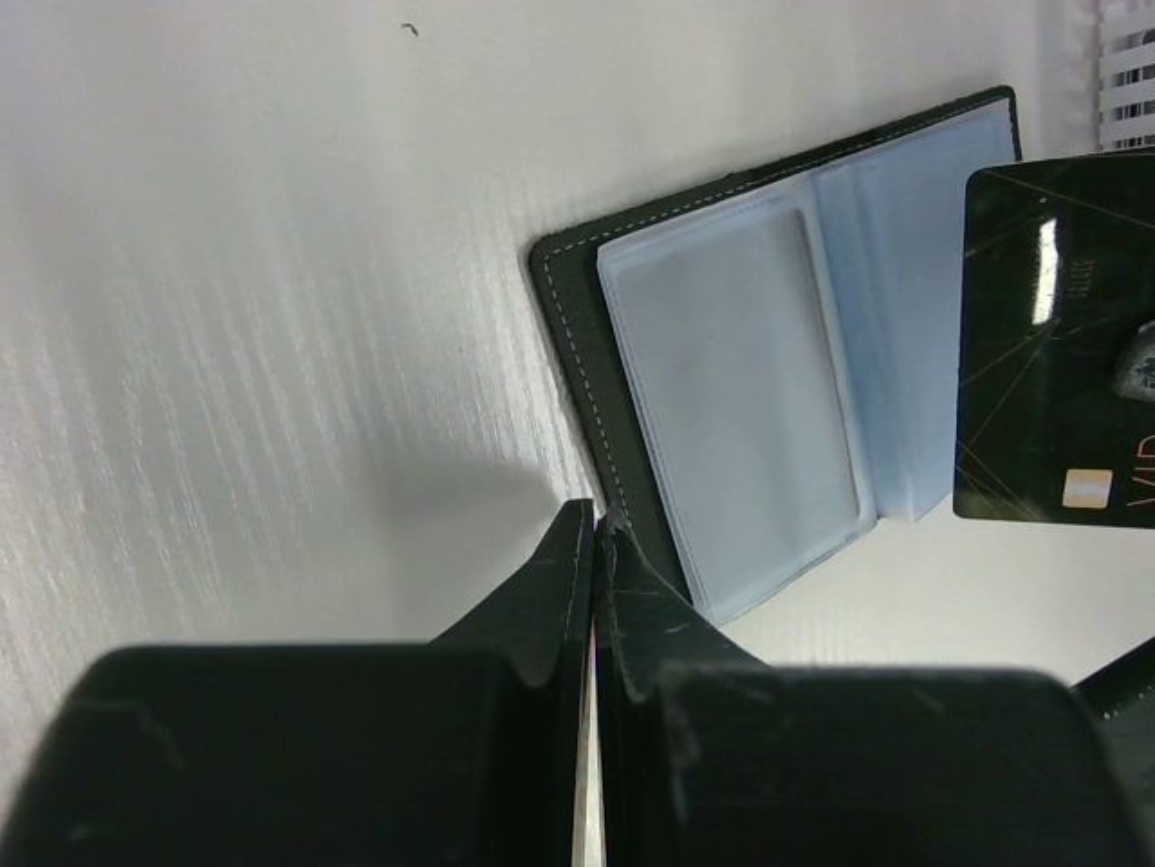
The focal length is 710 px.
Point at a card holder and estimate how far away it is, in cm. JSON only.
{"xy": [755, 324], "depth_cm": 16.6}
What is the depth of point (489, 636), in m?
0.08
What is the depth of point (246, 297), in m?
0.13
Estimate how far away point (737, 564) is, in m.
0.18
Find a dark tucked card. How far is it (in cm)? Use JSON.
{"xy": [1056, 371], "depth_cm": 14.5}
